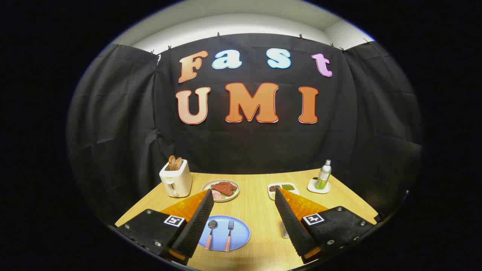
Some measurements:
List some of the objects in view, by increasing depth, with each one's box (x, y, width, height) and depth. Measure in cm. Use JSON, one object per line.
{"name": "white toaster", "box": [159, 159, 33, 38], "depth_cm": 46.7}
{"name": "green bottle", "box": [315, 160, 16, 30], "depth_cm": 47.7}
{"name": "cooked meat", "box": [211, 181, 26, 15], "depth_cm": 58.0}

